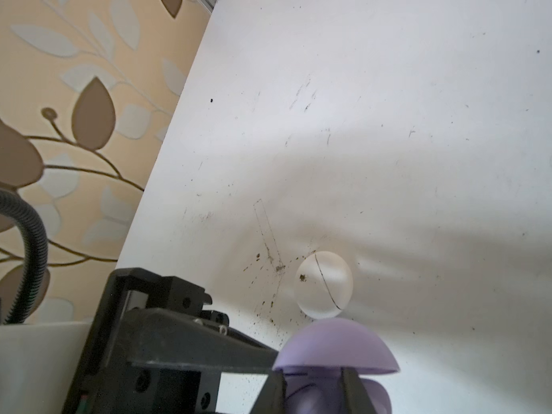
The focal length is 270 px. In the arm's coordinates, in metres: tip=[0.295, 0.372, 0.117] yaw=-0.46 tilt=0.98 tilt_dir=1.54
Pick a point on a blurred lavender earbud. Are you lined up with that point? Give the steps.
Blurred lavender earbud: at (308, 408)
Spot straight below the gripper: (310, 385)
Offset right in the picture ~ 0.001 m
Offset up in the picture ~ -0.006 m
Picture right, in the arm's axes = (cos(yaw), sin(yaw)) = (cos(-0.46), sin(-0.46)) = (0.896, -0.444)
Picture up, in the arm's axes = (-sin(yaw), cos(yaw)) = (0.444, 0.896)
Move = offset right * picture right + offset up * picture up = 0.001 * (0.896, -0.444) + (-0.006) * (0.444, 0.896) = (-0.002, -0.006) m
Target = tip + move = (0.295, 0.372) + (-0.002, -0.006) = (0.293, 0.366) m
Length of the move = sqrt((-0.002)**2 + (-0.006)**2) = 0.006 m
Lined up (within 0.02 m)? 0.006 < 0.02, so yes
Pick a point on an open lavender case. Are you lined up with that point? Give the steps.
Open lavender case: at (335, 346)
Spot straight below the gripper: (310, 385)
Offset right in the picture ~ 0.010 m
Offset up in the picture ~ 0.012 m
Picture right, in the arm's axes = (cos(yaw), sin(yaw)) = (cos(-0.46), sin(-0.46)) = (0.896, -0.444)
Picture up, in the arm's axes = (-sin(yaw), cos(yaw)) = (0.444, 0.896)
Move = offset right * picture right + offset up * picture up = 0.010 * (0.896, -0.444) + 0.012 * (0.444, 0.896) = (0.014, 0.006) m
Target = tip + move = (0.295, 0.372) + (0.014, 0.006) = (0.309, 0.378) m
Length of the move = sqrt(0.014**2 + 0.006**2) = 0.015 m
Lined up (within 0.02 m)? 0.015 < 0.02, so yes
